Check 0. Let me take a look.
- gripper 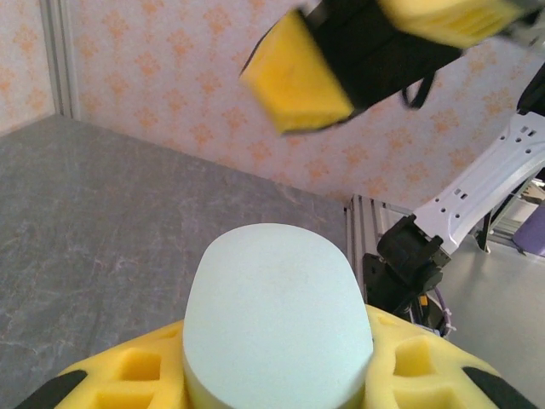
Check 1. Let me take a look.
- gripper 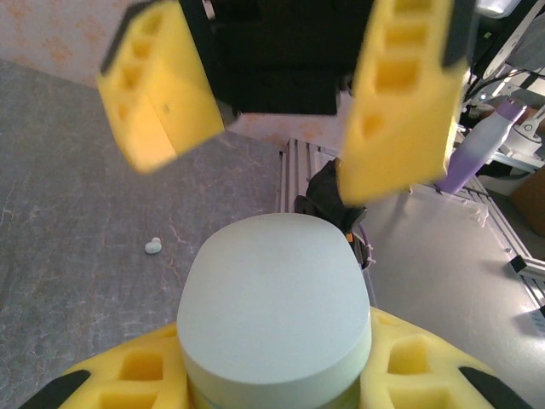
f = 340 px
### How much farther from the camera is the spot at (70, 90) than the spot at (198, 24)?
52.3 cm

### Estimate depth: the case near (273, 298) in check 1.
6.6 cm

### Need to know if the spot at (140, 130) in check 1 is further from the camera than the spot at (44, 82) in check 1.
no

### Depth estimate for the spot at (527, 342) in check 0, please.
53.8 cm

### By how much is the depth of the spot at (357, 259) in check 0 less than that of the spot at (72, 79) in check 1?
12.5 cm

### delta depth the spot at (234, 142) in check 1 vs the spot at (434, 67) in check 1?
63.0 cm

